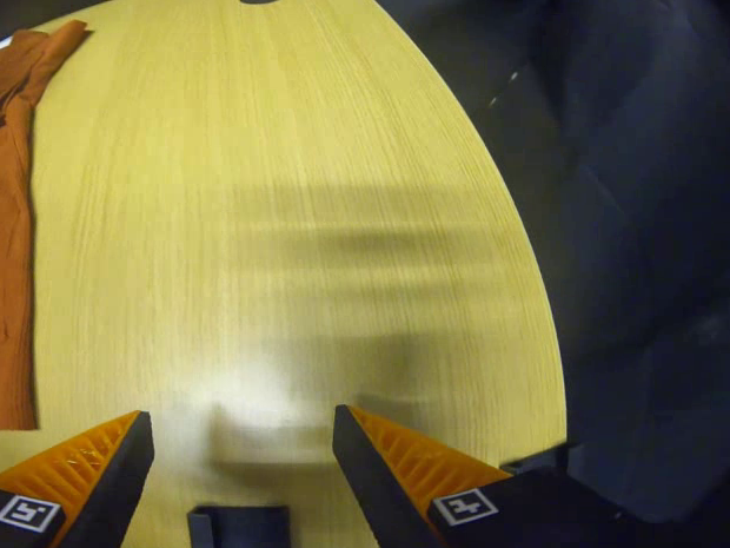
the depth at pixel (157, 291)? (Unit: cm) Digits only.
19.9

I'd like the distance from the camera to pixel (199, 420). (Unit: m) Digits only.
0.178

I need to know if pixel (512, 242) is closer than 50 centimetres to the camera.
yes

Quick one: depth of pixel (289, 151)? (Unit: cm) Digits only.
24.4

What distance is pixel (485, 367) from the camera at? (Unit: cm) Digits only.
20.6

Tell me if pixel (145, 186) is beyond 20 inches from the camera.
no

